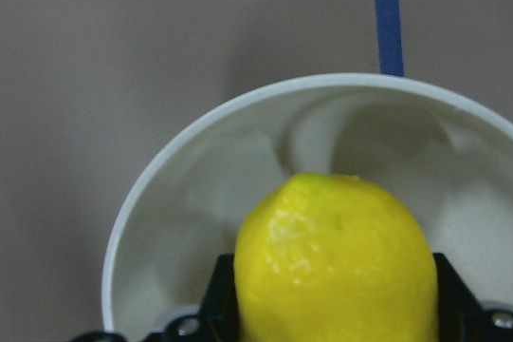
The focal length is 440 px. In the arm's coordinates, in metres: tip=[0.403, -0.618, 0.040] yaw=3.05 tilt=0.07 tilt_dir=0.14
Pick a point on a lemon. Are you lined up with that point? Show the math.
Lemon: at (335, 265)
Going straight down, the gripper lands at: (330, 276)
Error right in the picture ~ 0.002 m
Error up in the picture ~ 0.015 m
Picture right, in the arm's axes = (cos(yaw), sin(yaw)) = (cos(3.05), sin(3.05)) = (-0.996, 0.091)
Picture up, in the arm's axes = (-sin(yaw), cos(yaw)) = (-0.091, -0.996)
Move = error right * picture right + error up * picture up = 0.002 * (-0.996, 0.091) + 0.015 * (-0.091, -0.996) = (-0.003, -0.015) m
Goal = tip + move = (0.403, -0.618) + (-0.003, -0.015) = (0.400, -0.633) m
Distance to move = sqrt((-0.003)**2 + (-0.015)**2) = 0.015 m
Lined up (within 0.02 m)? 0.015 < 0.02, so yes
